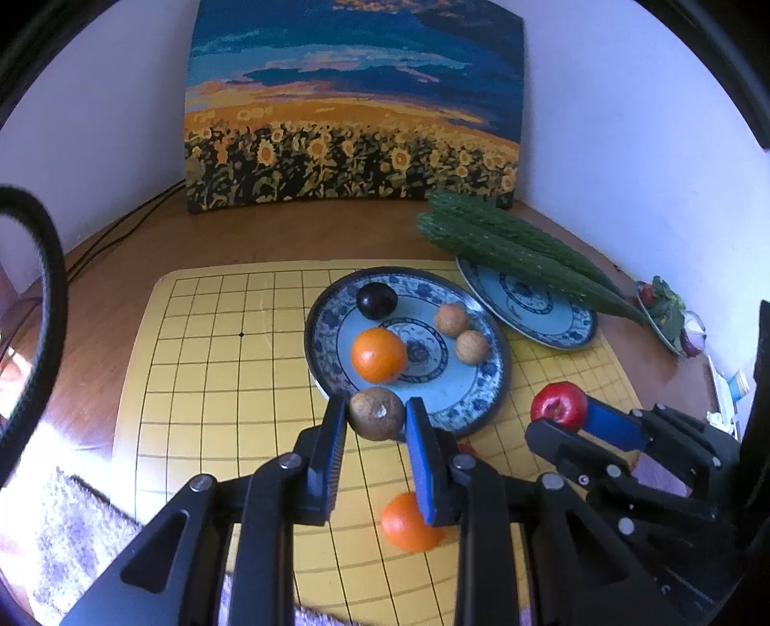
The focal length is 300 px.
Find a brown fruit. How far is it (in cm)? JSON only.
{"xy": [377, 414], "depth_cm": 11.1}
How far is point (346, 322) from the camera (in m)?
0.214
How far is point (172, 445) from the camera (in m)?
0.139
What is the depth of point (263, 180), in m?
0.307
